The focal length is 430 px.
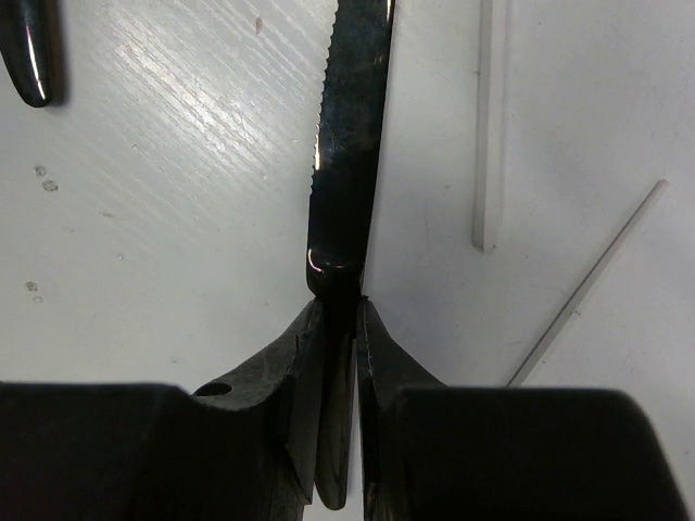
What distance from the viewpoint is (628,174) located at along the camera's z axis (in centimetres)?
13.2

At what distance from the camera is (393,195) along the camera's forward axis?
13.5 cm

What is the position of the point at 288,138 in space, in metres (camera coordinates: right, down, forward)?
(-0.020, -0.036, 0.129)

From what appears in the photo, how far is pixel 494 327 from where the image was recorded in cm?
15.2

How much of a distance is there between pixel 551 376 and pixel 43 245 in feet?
0.608

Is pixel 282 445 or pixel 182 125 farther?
pixel 182 125

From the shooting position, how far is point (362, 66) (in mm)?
118

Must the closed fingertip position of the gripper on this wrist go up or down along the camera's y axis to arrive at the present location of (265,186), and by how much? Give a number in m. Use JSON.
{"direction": "up", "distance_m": 0.041}

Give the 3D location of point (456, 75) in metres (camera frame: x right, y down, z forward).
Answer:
(0.029, -0.053, 0.122)

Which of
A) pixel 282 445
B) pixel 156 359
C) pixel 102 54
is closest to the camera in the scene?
pixel 282 445

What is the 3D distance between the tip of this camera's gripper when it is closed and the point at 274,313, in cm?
2.4

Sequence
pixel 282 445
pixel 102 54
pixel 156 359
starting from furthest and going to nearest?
pixel 156 359, pixel 102 54, pixel 282 445

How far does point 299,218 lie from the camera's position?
138 millimetres

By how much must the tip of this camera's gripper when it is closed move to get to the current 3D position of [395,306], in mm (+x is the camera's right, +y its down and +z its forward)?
(19, -2, 0)

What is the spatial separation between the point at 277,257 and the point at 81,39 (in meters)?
0.083

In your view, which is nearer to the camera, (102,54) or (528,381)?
(102,54)

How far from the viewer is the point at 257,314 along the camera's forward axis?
15.1cm

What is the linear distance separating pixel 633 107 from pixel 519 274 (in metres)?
0.060

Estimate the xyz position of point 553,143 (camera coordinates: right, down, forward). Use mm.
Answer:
(60, -35, 129)

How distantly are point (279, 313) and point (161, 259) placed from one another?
0.143 feet

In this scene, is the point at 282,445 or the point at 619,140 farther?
the point at 619,140

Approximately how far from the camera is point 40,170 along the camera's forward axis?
5.21 inches

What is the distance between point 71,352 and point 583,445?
17.7cm

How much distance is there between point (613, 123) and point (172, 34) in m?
0.130

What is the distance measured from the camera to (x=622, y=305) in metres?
0.149

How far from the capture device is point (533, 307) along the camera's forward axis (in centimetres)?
14.9

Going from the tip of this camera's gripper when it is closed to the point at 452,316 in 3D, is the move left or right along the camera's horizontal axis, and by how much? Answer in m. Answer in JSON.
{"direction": "right", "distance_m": 0.039}
